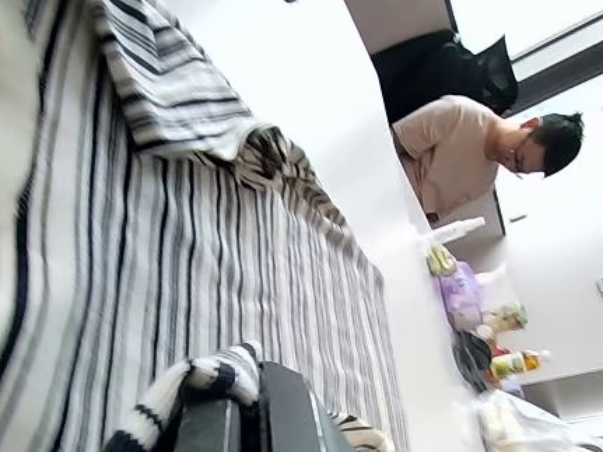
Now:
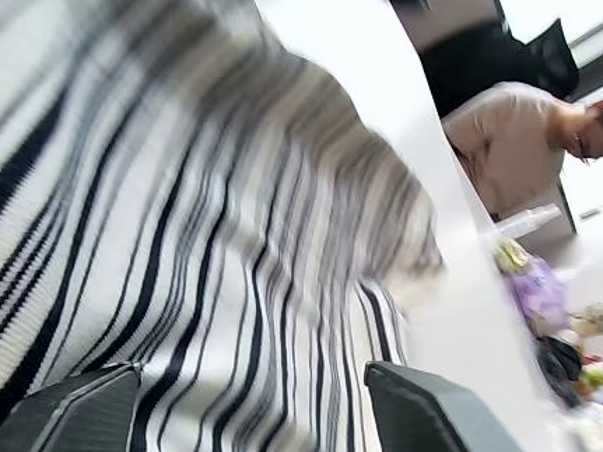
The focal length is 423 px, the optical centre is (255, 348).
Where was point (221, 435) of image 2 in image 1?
hidden
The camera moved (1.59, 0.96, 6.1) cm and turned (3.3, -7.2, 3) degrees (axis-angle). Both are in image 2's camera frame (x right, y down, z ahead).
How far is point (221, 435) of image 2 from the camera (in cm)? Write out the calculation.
In image 1: hidden, so can't triangulate
Depth ≈ 12.3 cm
